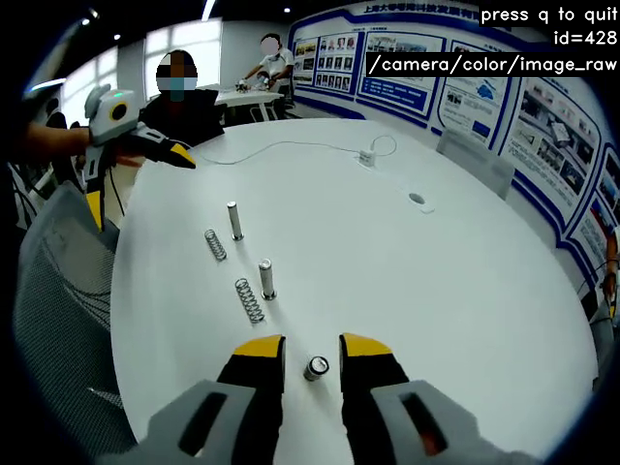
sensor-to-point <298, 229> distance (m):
0.299
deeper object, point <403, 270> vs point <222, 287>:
point <403, 270>
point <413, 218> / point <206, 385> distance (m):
0.390
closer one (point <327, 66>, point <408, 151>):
point <408, 151>
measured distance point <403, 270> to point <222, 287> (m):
0.237
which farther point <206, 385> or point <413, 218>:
point <413, 218>
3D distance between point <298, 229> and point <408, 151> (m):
0.642
